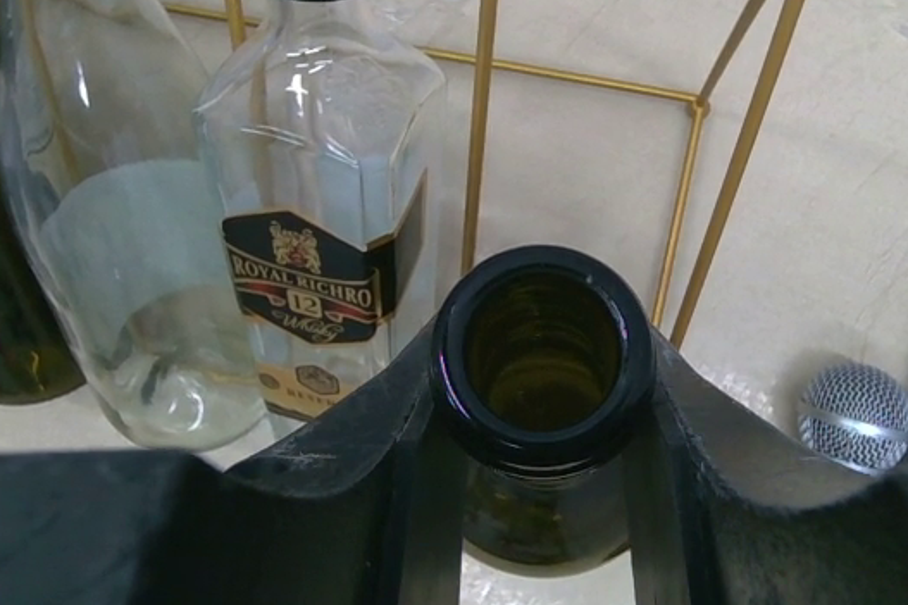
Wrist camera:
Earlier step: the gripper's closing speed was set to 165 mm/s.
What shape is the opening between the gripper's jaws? Round
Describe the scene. A dark gripper is around the neck of an open dark green bottle on a pale surface. To the left are clear glass bottles, one with a black label, and part of another dark bottle. A gold wire frame stands behind them, and a silver mesh microphone head is at the right.
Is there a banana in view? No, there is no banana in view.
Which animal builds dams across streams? The beaver
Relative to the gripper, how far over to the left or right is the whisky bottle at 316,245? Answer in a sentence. The horizontal offset in the image from the tool tip to the whisky bottle at 316,245 is 0.074 m left.
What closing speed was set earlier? 165 mm/s
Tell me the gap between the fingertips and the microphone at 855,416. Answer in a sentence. The gap from the gripper tips to the microphone at 855,416 is around 0.231 m.
